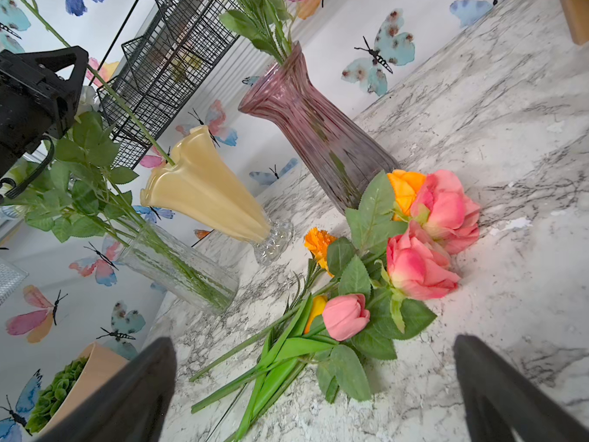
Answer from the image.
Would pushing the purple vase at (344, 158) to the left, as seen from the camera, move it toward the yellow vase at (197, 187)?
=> yes
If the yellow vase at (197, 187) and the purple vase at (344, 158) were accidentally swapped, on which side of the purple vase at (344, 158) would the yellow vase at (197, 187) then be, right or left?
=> right
